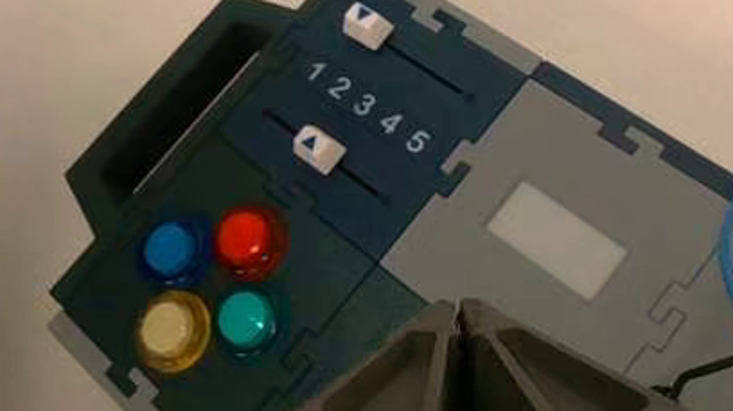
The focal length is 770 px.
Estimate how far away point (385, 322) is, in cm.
29.5
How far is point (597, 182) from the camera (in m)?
0.298
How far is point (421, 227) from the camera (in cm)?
30.5
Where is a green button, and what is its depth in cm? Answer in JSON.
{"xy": [248, 320], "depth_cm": 29.7}
